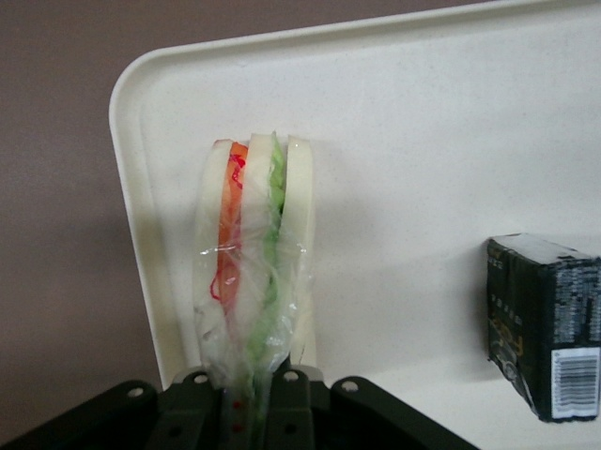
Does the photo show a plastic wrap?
yes

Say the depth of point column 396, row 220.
The camera sees point column 396, row 220 at a depth of 19.8 cm.

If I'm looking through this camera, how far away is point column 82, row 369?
The depth of point column 82, row 369 is 22.2 cm.

